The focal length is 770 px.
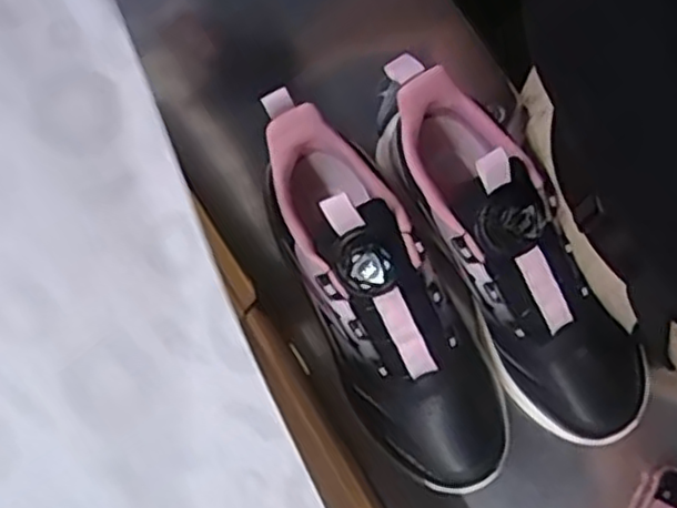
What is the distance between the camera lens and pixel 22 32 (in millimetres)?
425

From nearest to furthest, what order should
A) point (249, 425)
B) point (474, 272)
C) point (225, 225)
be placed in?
1. point (249, 425)
2. point (474, 272)
3. point (225, 225)

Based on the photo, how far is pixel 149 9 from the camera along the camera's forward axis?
0.639 m

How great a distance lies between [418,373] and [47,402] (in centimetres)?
20.6

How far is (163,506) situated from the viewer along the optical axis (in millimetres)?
419

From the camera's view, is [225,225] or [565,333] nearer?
[565,333]

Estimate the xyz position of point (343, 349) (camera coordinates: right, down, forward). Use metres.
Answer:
(0.003, 0.060, 0.479)

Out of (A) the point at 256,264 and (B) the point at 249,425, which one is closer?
(B) the point at 249,425

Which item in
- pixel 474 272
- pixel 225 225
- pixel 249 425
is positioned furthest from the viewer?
pixel 225 225

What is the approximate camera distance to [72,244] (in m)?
0.415

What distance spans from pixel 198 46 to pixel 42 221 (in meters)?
0.314

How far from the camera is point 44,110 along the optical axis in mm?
422

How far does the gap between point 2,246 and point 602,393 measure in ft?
1.159

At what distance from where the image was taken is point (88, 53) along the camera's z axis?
0.423 metres

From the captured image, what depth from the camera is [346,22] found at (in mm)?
718

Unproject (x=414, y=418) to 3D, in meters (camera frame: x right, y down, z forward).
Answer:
(0.047, 0.100, 0.468)

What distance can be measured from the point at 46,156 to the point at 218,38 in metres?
0.304

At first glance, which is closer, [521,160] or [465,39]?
[521,160]

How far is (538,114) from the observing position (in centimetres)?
45.8

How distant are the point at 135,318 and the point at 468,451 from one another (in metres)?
0.212

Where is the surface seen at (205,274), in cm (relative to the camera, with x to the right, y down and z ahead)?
(-7.0, 1.1, 41.4)

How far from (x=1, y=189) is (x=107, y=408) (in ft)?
0.424

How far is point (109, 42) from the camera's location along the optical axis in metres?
0.423
